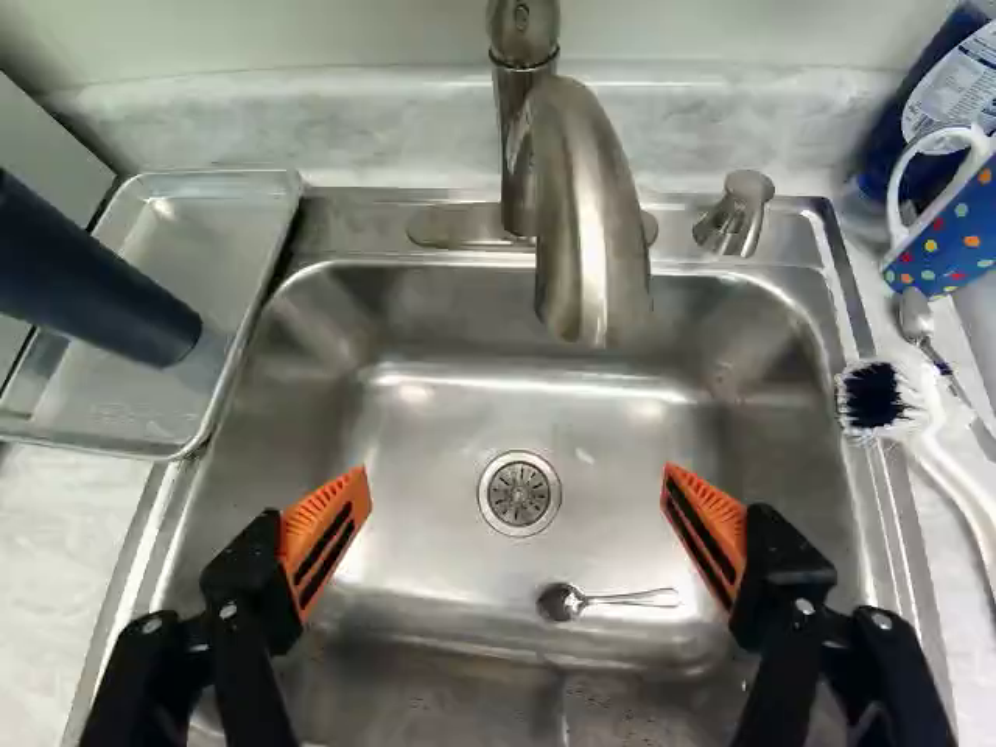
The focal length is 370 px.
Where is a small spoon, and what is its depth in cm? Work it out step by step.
Location: (632, 598)
Edges: (537, 602), (680, 602)
Size in pixels = 680 − 537 = 143 px
Real size ≈ 17.0 cm
Depth = focal length × real size ÷ size in pixels = 370 × 17.0 ÷ 143 = 44.0 cm
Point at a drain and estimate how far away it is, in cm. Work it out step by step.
Location: (520, 495)
Edges: (519, 450), (519, 536)
Size in pixels = 536 − 450 = 86 px
Real size ≈ 11.3 cm
Depth = focal length × real size ÷ size in pixels = 370 × 11.3 ÷ 86 = 48.6 cm
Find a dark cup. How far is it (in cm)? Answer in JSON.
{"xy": [94, 280], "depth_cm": 27.2}
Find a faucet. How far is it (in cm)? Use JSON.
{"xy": [590, 220], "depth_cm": 14.5}
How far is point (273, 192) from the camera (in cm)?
42.1
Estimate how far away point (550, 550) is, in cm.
48.3
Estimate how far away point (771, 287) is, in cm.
35.3
